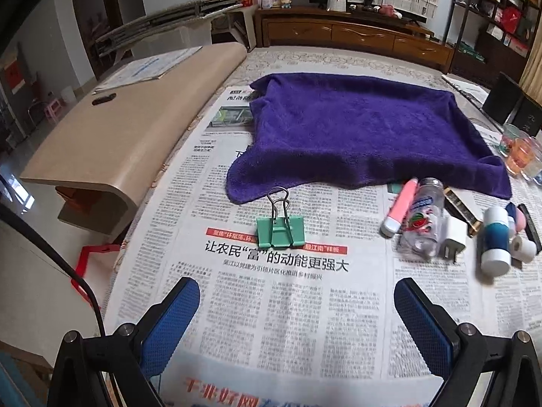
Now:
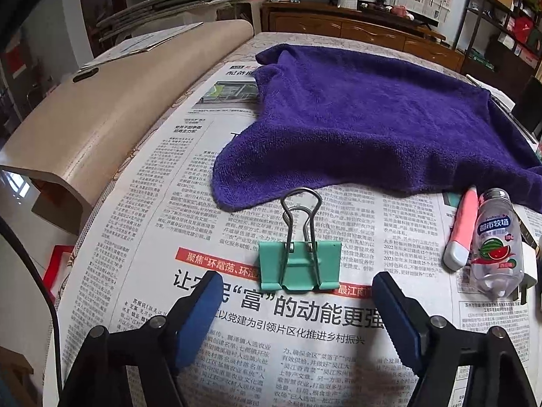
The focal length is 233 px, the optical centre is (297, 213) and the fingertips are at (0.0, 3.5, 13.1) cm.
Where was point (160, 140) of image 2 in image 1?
[184, 157]
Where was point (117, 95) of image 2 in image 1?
[145, 122]
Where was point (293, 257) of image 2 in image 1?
[276, 226]
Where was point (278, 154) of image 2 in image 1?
[267, 166]
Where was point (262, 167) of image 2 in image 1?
[258, 176]
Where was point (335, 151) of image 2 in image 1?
[303, 162]
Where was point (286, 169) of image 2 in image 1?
[274, 176]
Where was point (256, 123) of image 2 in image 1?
[252, 147]
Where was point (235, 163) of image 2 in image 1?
[241, 174]
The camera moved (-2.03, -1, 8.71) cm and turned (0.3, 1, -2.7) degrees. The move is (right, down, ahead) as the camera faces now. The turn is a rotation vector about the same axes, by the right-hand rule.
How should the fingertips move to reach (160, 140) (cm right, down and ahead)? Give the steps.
Same point in image 1: (184, 157)
Lens distortion: too large to triangulate
Depth by eye: about 18.5 cm
Right of the camera: about -12.9 cm
Down from the camera: about -6.9 cm
Offset = (right, down, depth) - fingertips = (-12.9, -6.9, 18.5) - (0.0, 3.5, 13.1) = (-12.9, -10.4, 5.4) cm
If I closed now, would that point be between the fingertips? no
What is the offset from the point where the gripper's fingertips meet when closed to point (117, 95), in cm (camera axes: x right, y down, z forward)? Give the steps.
Same point in image 1: (145, 122)
Lens distortion: too large to triangulate
Depth by eye: about 16.9 cm
Right of the camera: about -19.3 cm
Down from the camera: about -12.7 cm
Offset = (right, down, depth) - fingertips = (-19.3, -12.7, 16.9) - (0.0, 3.5, 13.1) = (-19.3, -16.2, 3.8) cm
If I closed now, would that point be between the fingertips? no
